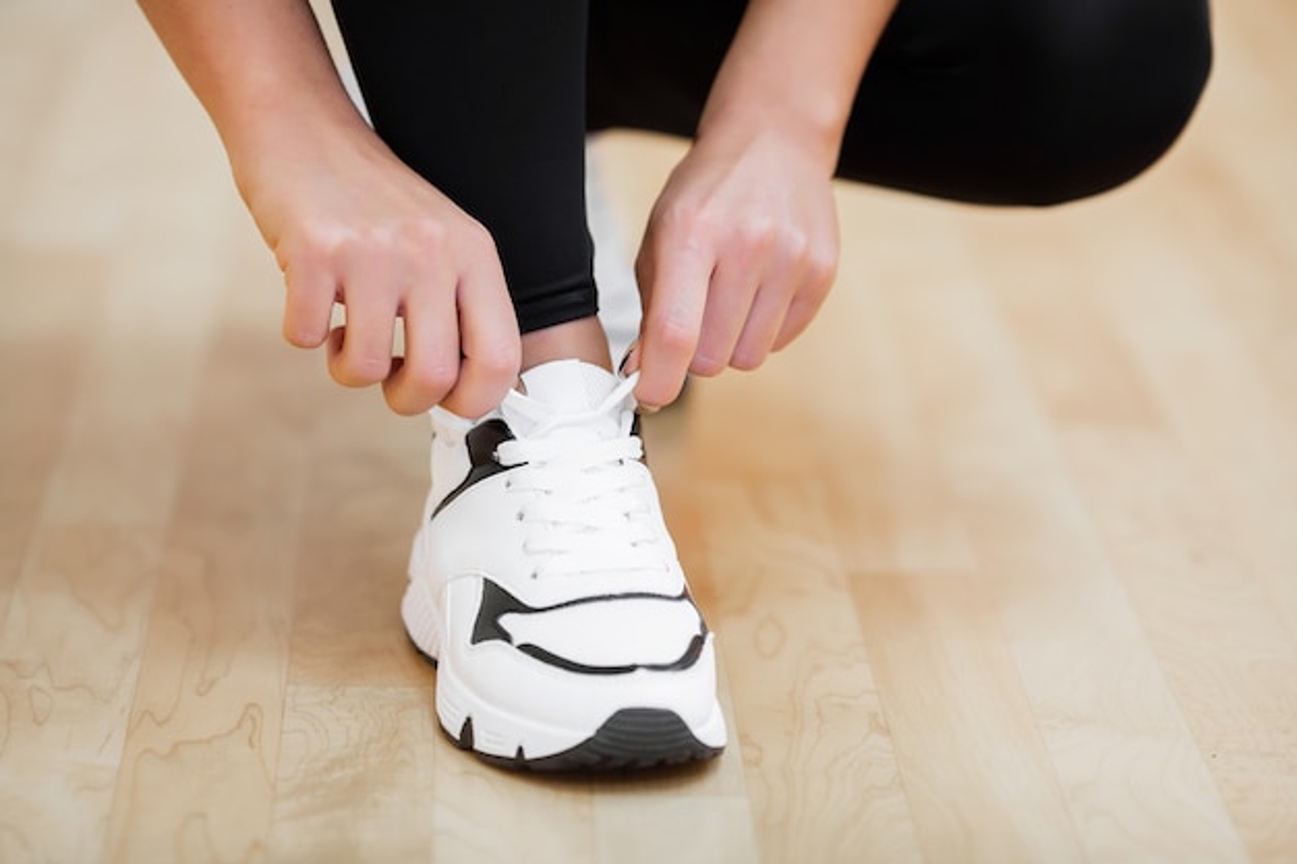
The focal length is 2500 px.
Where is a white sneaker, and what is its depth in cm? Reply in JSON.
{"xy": [560, 589], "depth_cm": 93.3}
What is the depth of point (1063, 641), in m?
1.043
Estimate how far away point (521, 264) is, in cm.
95.6
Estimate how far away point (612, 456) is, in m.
0.964
